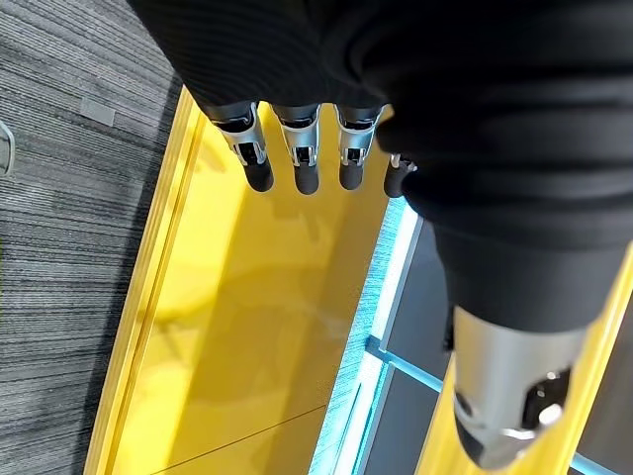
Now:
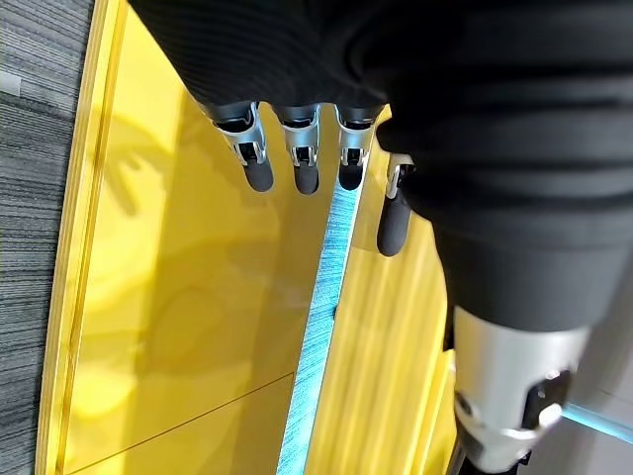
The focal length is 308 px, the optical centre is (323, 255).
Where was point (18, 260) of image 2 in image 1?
[91, 273]
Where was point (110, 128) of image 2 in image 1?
[195, 163]
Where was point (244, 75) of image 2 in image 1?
on the gripper
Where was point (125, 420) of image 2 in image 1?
[170, 437]
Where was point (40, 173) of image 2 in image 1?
[121, 195]
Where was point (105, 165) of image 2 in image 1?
[186, 197]
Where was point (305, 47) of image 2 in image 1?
on the gripper
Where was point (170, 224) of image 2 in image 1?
[233, 251]
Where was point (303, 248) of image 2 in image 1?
[347, 280]
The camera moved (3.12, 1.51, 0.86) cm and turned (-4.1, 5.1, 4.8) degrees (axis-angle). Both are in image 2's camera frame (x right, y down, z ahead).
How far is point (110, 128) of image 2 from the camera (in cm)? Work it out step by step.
In image 1: (195, 163)
Lens distortion: small
With the camera's turn undone = (195, 163) rotated by (4.1, -5.1, -4.8) degrees = (149, 147)
Parallax in x = 149 - 110 = 39 px
Pixels from centre = 149 - 323 = -174 px
Depth = (focal length × move right - pixels from centre × move ahead) / parallax = (308 × 3.12 - (-174) × 0.86) / 39 = (960.96 - (-149.64)) / 39 = 1110.6 / 39 = 28.5 cm
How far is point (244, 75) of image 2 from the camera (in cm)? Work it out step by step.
In image 1: it moves with the camera, so can't triangulate
Depth by eye ≈ 7.8 cm
